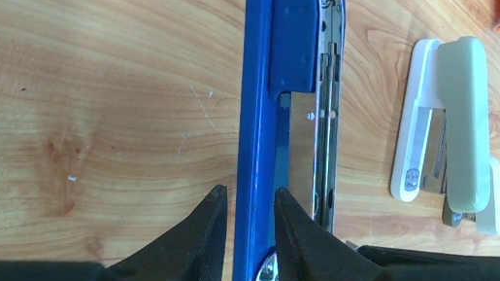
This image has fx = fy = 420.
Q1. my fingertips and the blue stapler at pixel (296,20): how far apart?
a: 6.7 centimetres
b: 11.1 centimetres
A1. a

